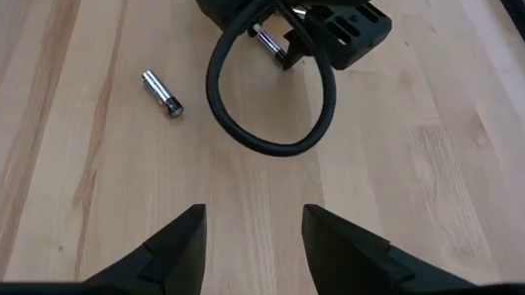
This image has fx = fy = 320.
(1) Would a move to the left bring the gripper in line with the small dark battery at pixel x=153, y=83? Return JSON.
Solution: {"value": true}
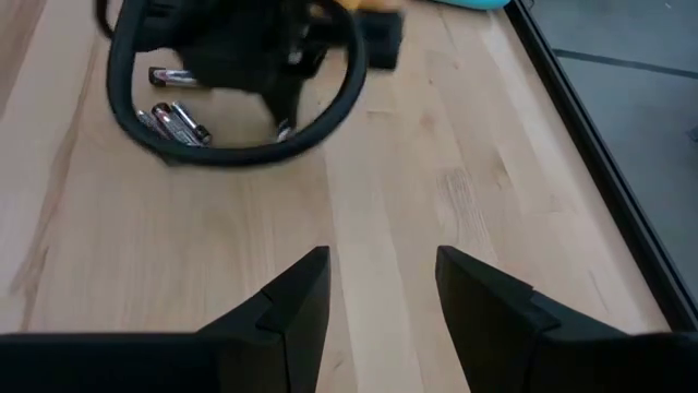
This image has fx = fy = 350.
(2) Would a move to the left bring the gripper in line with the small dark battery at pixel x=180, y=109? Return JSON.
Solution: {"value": true}
